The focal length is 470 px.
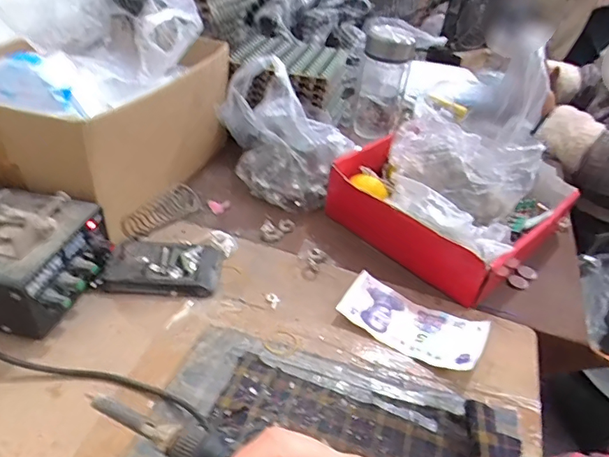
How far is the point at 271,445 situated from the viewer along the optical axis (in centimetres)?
18.8

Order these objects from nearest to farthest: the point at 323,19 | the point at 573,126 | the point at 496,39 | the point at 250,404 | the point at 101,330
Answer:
the point at 250,404 → the point at 101,330 → the point at 573,126 → the point at 323,19 → the point at 496,39

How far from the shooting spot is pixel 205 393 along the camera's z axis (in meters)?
0.368

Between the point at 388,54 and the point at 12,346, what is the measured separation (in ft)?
1.645

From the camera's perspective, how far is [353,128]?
0.720m

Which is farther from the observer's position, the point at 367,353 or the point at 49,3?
the point at 49,3

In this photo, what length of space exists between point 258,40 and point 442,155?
367mm

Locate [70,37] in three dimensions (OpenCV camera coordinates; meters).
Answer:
(-0.273, -0.222, 0.543)

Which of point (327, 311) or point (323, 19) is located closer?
point (327, 311)

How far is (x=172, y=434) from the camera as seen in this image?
214 mm

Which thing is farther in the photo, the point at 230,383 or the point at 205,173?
the point at 205,173

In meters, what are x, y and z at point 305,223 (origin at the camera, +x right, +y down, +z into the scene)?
(0.001, -0.006, 0.568)

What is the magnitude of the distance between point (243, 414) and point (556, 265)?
400mm

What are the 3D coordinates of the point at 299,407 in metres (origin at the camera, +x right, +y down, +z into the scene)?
(-0.004, 0.141, 0.369)

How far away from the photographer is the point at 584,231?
0.865 m

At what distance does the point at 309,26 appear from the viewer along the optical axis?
80.8 cm

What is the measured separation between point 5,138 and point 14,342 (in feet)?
0.608

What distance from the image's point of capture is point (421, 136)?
566 mm

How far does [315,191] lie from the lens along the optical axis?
1.930 feet

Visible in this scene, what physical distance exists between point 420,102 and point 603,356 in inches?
13.32

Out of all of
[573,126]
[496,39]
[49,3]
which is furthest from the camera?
[496,39]

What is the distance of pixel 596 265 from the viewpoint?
2.259 feet

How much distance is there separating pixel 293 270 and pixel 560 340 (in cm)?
27.2
